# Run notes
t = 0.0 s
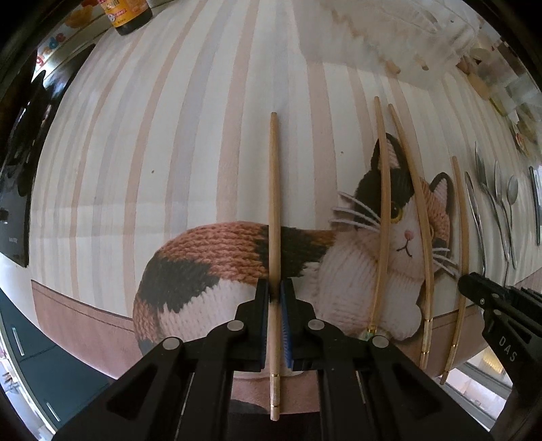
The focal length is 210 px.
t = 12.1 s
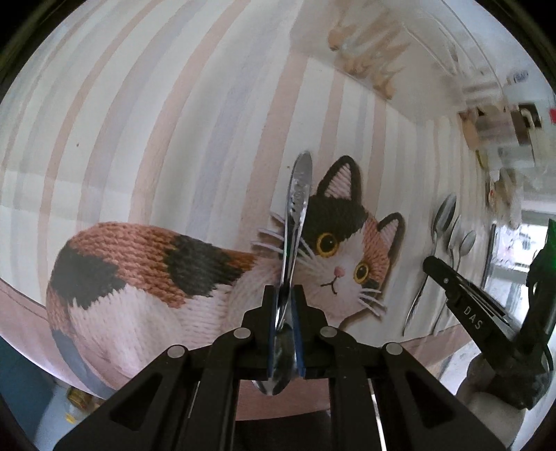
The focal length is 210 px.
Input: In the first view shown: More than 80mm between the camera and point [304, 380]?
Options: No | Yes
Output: Yes
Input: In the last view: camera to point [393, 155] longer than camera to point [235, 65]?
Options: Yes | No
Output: Yes
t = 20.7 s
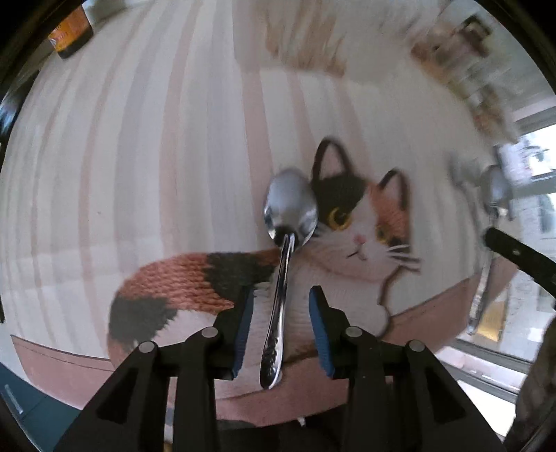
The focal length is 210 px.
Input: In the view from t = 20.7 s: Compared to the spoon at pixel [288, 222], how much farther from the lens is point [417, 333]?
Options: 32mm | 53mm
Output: 32mm
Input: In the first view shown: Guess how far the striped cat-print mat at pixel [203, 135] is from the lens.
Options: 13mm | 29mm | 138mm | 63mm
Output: 138mm
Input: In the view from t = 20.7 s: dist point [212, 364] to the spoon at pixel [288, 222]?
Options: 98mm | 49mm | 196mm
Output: 98mm
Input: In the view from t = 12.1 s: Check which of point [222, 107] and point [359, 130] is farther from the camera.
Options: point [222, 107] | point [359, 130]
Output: point [359, 130]
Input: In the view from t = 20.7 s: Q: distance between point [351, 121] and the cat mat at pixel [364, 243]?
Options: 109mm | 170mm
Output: 109mm
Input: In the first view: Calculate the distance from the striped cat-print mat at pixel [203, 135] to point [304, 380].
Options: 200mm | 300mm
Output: 200mm
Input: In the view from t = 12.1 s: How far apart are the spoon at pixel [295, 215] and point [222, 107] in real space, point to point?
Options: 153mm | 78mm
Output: 78mm
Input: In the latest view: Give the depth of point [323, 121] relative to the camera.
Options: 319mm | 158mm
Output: 158mm
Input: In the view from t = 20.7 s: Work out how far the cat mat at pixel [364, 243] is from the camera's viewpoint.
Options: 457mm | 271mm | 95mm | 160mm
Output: 160mm
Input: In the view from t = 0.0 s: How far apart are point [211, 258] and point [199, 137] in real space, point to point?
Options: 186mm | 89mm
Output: 89mm
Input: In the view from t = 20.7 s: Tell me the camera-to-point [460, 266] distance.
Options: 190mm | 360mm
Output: 190mm
